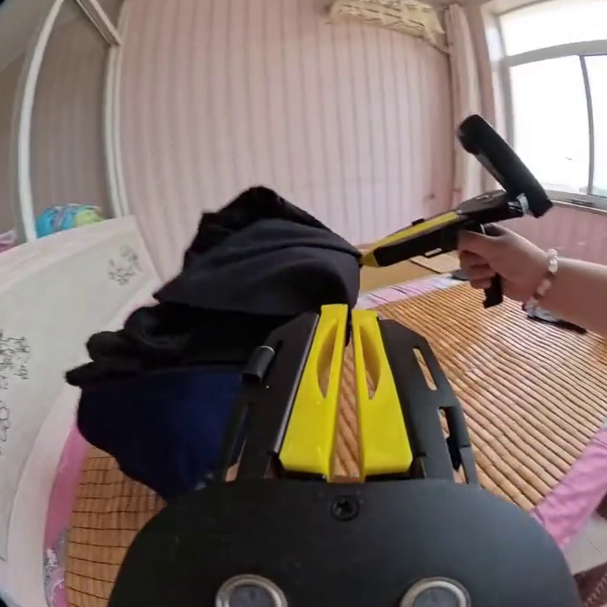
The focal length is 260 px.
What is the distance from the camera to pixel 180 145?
55.01 inches

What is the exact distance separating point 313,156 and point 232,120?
0.602m

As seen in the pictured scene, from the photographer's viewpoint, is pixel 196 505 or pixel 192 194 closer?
pixel 196 505

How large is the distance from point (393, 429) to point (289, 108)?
1.963 m

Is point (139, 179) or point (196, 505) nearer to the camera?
point (196, 505)

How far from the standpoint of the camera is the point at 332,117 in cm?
156.5

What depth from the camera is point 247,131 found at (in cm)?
147.7

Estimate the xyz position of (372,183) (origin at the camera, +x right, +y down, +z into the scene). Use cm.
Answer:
(50.3, -92.4, 180.9)

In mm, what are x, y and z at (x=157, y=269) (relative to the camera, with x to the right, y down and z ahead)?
(-990, -220, 1624)

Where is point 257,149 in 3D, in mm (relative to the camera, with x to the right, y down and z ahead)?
(-334, -997, 1535)

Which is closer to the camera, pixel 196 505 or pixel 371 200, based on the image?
pixel 196 505

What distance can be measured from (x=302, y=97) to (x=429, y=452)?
6.655ft

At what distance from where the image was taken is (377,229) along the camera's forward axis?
6.432ft

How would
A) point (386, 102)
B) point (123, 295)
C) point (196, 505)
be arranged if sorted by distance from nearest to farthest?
point (196, 505) < point (123, 295) < point (386, 102)

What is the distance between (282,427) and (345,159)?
196.8 centimetres

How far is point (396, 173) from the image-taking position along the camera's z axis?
1.823 m

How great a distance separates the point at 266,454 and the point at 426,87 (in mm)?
2638

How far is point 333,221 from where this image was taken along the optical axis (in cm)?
184.1

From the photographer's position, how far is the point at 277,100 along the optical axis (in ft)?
4.743

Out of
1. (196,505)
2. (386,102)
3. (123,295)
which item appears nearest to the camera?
(196,505)

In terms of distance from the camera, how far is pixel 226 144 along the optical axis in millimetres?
1473

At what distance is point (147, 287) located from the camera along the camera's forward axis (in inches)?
55.83

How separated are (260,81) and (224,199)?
0.851m
